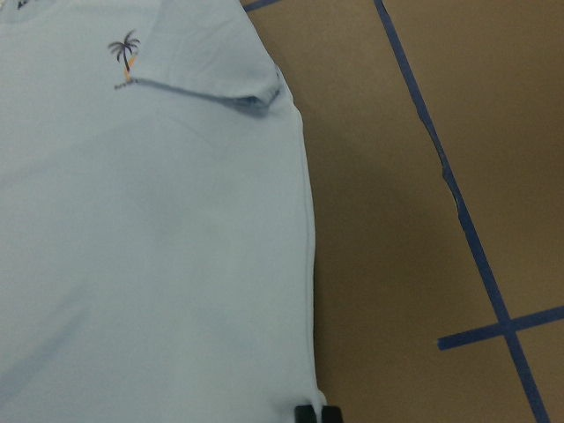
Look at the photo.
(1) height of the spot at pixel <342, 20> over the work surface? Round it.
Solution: around 0 centimeters
